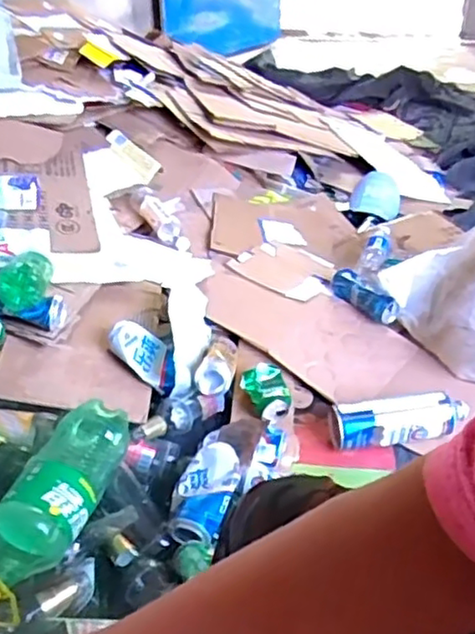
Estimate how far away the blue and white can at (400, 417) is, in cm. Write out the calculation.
Edges: (332, 429), (469, 412)
Real span ≈ 24.5 cm
Span in the image = √((469 − 332)² + (429 − 412)²) = 138 px
Focal length ≈ 650 px
Distance = focal length × real span ÷ span in the image = 650 × 24.5 ÷ 138 = 115.4 cm
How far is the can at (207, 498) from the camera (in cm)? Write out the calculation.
Edges: (225, 442), (180, 544)
Real span ≈ 16.9 cm
Span in the image = √((225 − 180)² + (544 − 442)²) = 111 px
Distance = focal length × real span ÷ span in the image = 650 × 16.9 ÷ 111 = 99.0 cm
